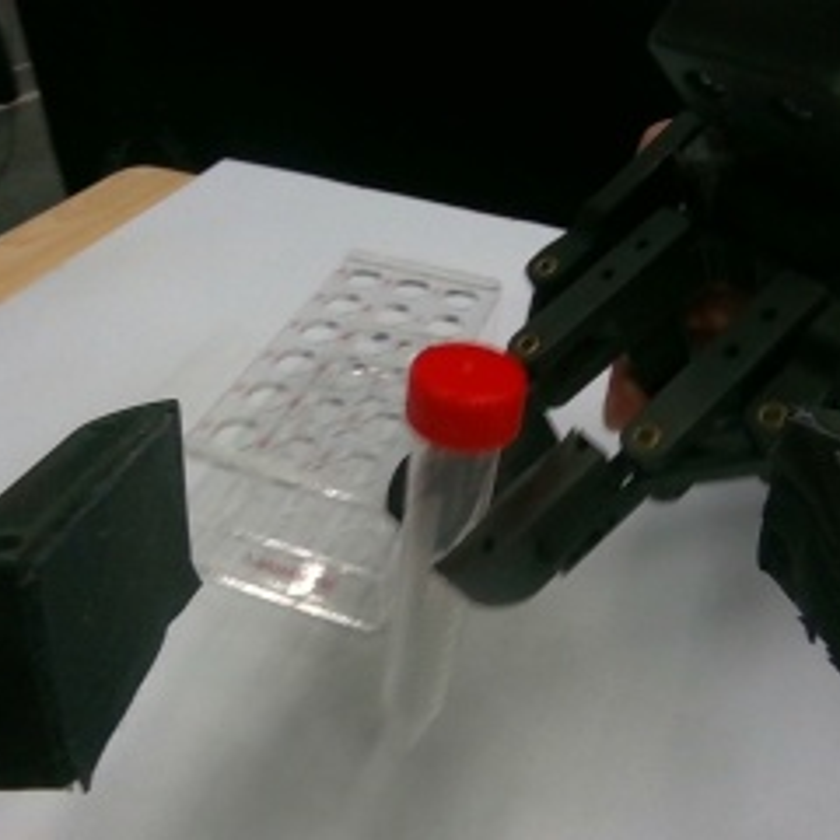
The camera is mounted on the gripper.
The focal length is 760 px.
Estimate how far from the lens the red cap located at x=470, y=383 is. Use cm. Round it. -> 13 centimeters
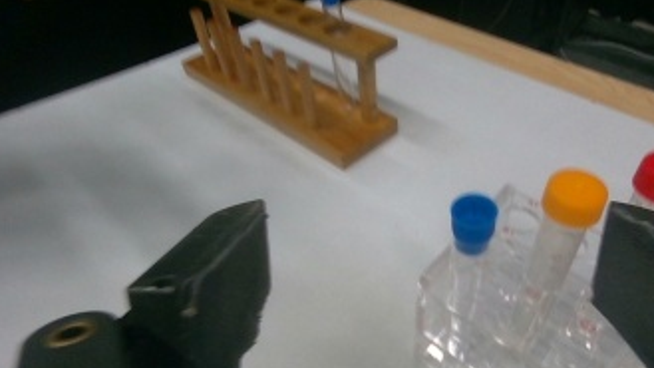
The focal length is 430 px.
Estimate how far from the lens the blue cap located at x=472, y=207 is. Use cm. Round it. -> 15 centimeters
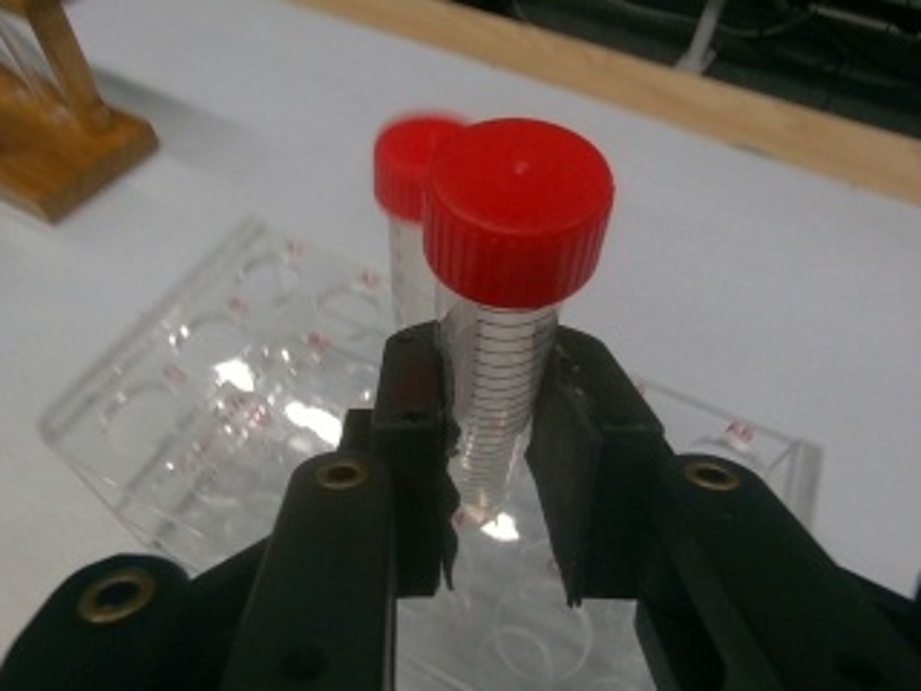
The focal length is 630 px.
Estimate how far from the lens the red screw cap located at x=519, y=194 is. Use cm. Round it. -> 5 centimeters
